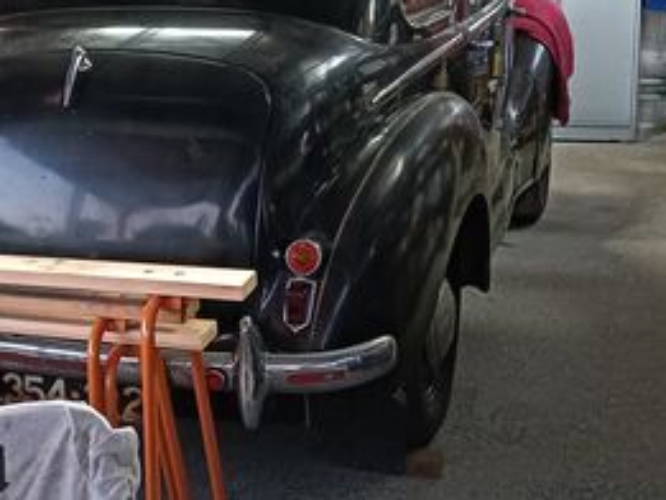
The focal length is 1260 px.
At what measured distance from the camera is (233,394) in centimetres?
313

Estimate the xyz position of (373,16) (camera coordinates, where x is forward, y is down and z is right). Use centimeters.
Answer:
(354, -65, 11)

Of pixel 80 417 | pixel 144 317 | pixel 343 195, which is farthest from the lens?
pixel 343 195

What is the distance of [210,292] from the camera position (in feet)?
8.75

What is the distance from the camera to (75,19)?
352 cm

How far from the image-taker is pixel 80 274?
279cm

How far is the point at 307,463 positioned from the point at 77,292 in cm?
116

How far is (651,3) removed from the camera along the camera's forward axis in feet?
27.0

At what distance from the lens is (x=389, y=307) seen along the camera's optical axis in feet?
10.3

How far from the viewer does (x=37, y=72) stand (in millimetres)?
3223

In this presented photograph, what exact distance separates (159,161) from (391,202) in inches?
23.5

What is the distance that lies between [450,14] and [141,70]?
4.39 ft

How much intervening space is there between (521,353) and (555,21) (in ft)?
7.33

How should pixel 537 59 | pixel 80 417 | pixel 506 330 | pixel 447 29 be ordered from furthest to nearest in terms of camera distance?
pixel 537 59
pixel 506 330
pixel 447 29
pixel 80 417

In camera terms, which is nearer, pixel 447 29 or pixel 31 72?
pixel 31 72

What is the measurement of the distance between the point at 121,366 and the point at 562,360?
2.04m

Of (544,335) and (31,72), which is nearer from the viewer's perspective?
(31,72)

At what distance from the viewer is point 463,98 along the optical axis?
4091mm

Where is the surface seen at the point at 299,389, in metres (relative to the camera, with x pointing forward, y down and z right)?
(2.96, 0.32, -0.08)

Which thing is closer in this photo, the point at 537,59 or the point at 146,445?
the point at 146,445

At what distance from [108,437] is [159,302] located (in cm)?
111

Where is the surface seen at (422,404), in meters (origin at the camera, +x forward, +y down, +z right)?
(3.55, 0.43, 0.24)

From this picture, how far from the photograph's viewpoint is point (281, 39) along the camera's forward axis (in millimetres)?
3295
